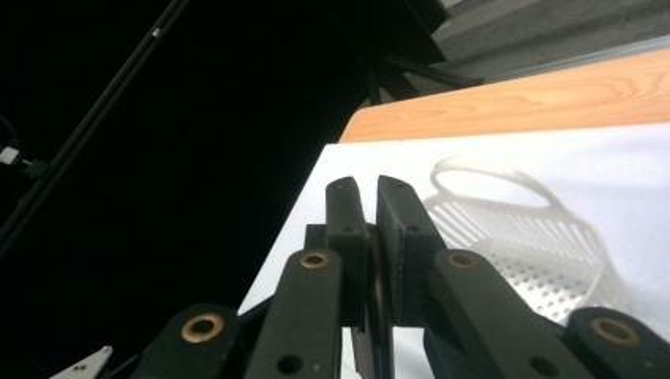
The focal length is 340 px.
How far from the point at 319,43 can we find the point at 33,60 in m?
0.94

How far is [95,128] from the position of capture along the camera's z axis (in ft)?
3.20

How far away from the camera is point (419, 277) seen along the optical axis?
0.08 m

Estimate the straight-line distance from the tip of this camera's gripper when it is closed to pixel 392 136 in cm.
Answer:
46.5

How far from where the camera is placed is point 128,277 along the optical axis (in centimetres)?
106.9

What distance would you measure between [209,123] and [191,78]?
15.8 cm

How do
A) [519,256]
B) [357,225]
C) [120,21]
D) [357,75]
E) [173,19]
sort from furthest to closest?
1. [357,75]
2. [173,19]
3. [120,21]
4. [519,256]
5. [357,225]

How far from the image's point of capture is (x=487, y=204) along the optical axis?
0.801 feet

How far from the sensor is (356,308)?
0.267ft

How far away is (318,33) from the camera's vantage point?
1.41 metres

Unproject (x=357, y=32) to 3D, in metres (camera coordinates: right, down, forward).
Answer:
(0.097, -0.644, 1.406)

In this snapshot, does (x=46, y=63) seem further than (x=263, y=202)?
No

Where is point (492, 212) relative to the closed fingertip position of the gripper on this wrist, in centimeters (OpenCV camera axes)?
(10.8, 1.1, 14.1)

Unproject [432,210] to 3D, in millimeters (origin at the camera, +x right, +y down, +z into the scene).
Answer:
(83, 19, 291)

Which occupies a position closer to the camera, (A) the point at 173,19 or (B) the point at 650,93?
(B) the point at 650,93

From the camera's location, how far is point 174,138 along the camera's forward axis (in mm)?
1125

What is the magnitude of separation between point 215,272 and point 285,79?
0.78m

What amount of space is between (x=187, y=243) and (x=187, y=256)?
0.144 feet

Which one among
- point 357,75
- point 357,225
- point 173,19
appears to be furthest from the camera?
point 357,75

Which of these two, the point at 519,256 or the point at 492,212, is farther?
the point at 519,256

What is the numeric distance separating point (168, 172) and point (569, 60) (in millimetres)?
1370

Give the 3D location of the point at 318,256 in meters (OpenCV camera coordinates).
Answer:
(-0.003, 0.015, 0.074)

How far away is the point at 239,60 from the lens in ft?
4.03

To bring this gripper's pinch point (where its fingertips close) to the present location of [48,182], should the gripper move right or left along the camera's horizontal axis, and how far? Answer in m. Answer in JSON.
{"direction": "left", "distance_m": 0.780}

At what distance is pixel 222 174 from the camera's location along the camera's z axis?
123.2 cm

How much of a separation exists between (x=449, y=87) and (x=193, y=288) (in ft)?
4.26

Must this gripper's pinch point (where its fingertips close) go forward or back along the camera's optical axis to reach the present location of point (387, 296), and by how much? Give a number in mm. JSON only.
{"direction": "back", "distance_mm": 27}
